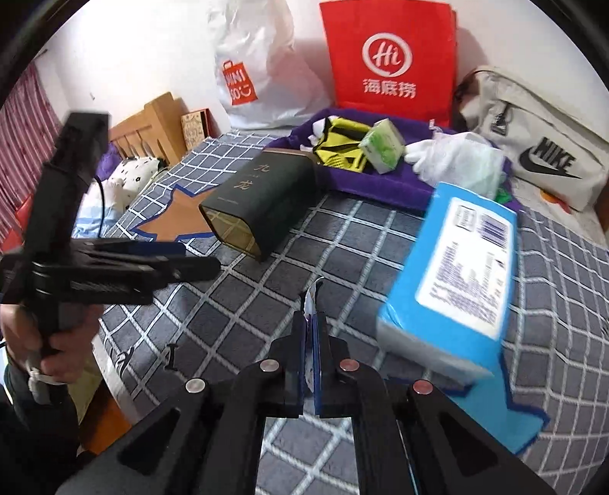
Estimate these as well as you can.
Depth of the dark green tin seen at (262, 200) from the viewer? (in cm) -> 21.2cm
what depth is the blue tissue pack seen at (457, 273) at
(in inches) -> 5.3in
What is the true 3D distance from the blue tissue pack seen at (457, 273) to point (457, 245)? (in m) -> 0.026m
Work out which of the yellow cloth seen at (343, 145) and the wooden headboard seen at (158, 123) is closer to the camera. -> the yellow cloth
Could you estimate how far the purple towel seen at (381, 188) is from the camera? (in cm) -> 24.6cm
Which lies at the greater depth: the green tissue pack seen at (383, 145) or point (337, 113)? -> point (337, 113)
